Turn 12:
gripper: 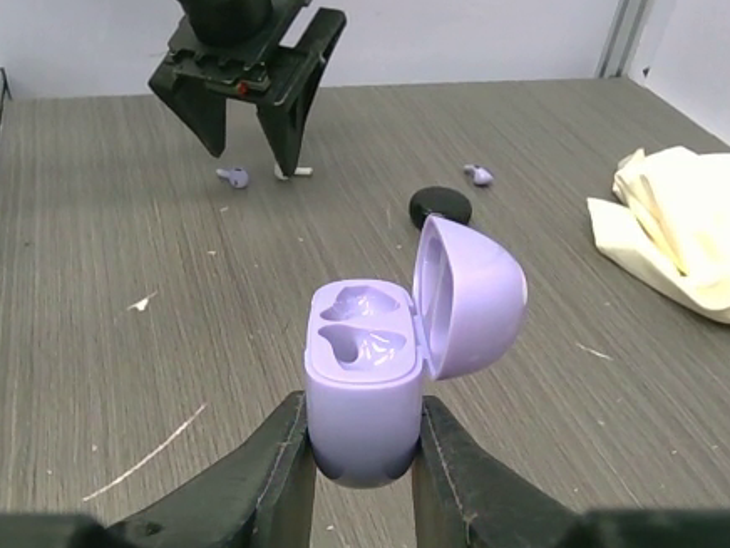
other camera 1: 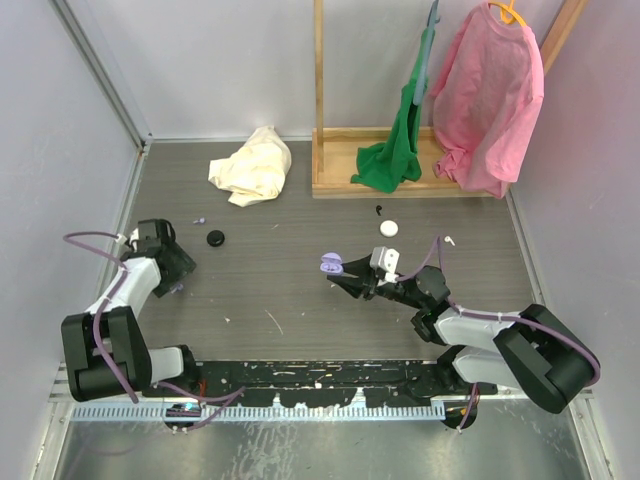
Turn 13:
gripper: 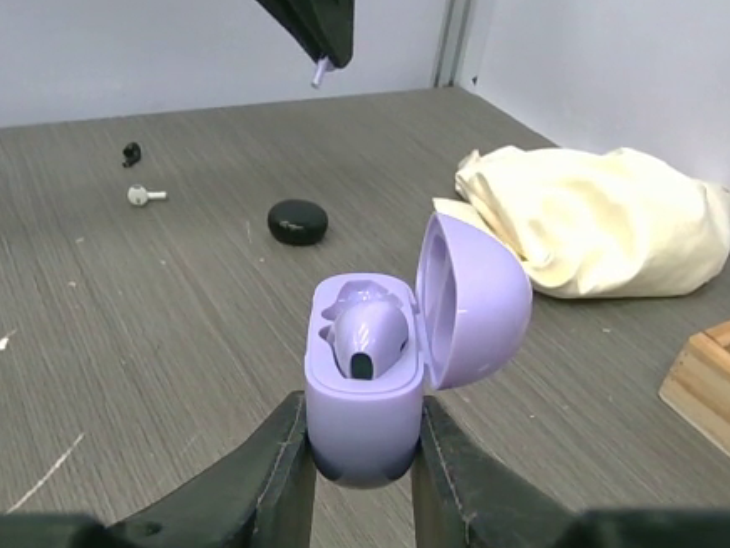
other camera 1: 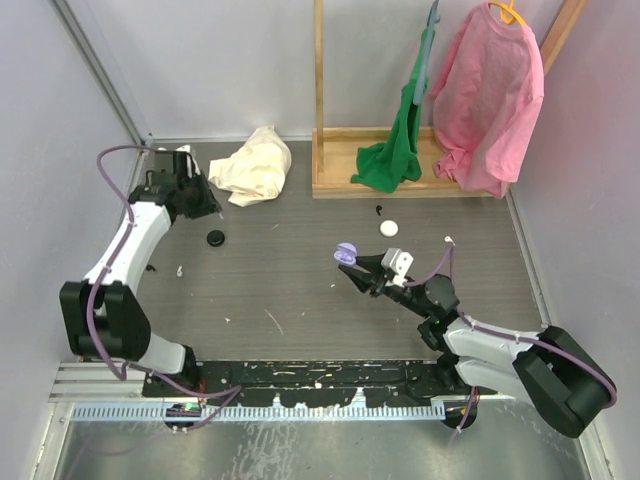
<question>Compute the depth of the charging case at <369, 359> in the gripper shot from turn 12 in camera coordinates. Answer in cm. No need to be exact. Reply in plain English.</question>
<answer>Seen from the camera, the charging case at <369, 359> in the gripper shot from turn 12 lies at a depth of 11 cm.</answer>
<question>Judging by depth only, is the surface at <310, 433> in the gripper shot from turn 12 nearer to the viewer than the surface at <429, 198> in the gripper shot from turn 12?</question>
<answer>yes</answer>
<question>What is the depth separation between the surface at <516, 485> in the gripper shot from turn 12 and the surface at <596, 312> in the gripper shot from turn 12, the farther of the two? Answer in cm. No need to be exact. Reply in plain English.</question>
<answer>Compared with the surface at <516, 485> in the gripper shot from turn 12, the surface at <596, 312> in the gripper shot from turn 12 is farther from the lens by 36 cm.</answer>
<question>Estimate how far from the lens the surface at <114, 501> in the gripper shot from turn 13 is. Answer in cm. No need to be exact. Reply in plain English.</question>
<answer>The surface at <114, 501> in the gripper shot from turn 13 lies at roughly 32 cm from the camera.</answer>
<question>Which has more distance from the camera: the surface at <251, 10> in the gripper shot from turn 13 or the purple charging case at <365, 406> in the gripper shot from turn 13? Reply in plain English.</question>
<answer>From the camera's viewpoint, the farther of the purple charging case at <365, 406> in the gripper shot from turn 13 and the surface at <251, 10> in the gripper shot from turn 13 is the surface at <251, 10> in the gripper shot from turn 13.</answer>
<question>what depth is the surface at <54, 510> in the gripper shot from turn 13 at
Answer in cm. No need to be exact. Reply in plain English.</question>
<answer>The range from the camera to the surface at <54, 510> in the gripper shot from turn 13 is 31 cm.</answer>
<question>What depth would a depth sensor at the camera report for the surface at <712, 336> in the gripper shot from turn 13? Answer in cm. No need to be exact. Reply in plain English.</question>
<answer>The range from the camera to the surface at <712, 336> in the gripper shot from turn 13 is 41 cm.</answer>
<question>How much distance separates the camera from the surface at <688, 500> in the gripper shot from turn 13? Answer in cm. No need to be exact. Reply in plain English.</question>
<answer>The estimated depth of the surface at <688, 500> in the gripper shot from turn 13 from the camera is 36 cm.</answer>
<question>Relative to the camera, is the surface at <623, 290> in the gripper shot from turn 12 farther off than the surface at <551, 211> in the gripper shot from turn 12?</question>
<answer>no</answer>
